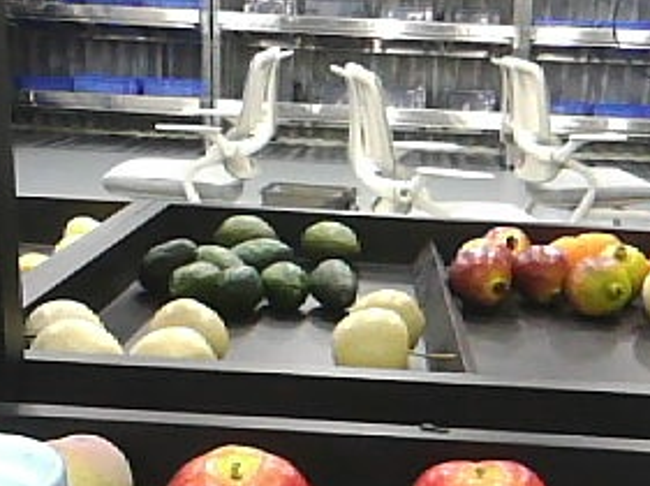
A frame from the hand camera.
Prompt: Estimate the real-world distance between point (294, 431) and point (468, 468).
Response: 14.4 cm

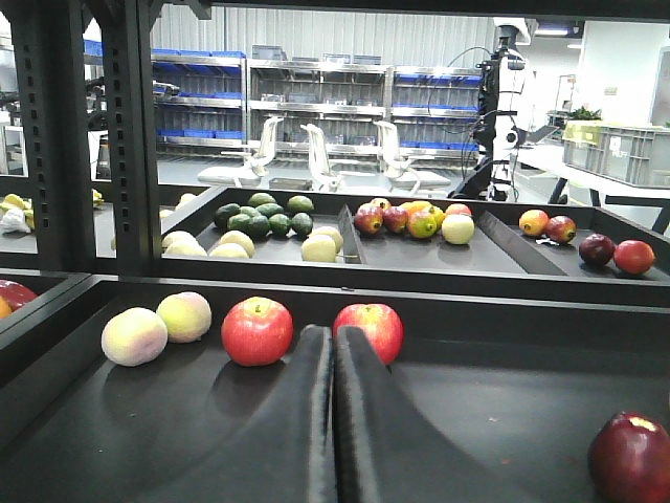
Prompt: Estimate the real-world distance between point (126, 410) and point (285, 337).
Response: 21.1 cm

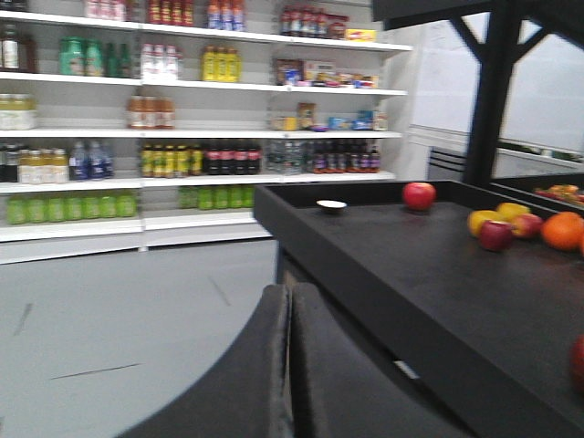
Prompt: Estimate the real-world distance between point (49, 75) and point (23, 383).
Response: 162.5 cm

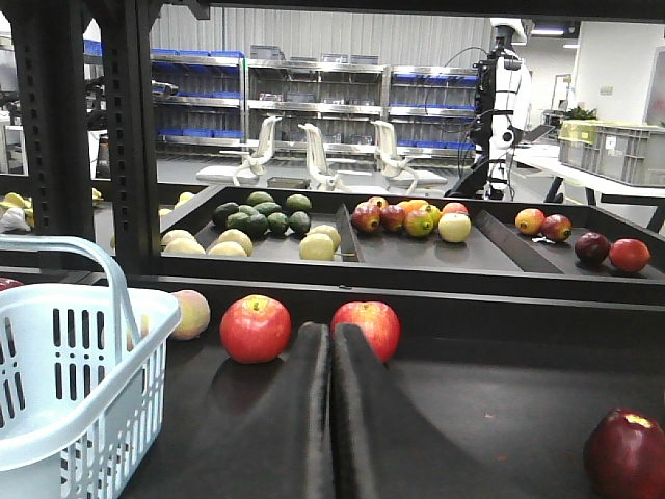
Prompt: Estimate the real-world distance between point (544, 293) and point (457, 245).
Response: 43.3 cm

